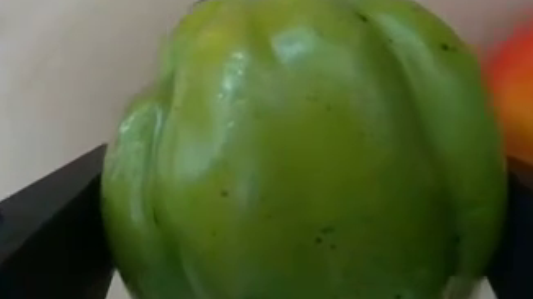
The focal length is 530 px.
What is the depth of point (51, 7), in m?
0.137
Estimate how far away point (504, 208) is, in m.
0.086
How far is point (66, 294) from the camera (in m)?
0.078
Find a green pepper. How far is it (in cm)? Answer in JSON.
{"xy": [304, 172], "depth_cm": 7.3}
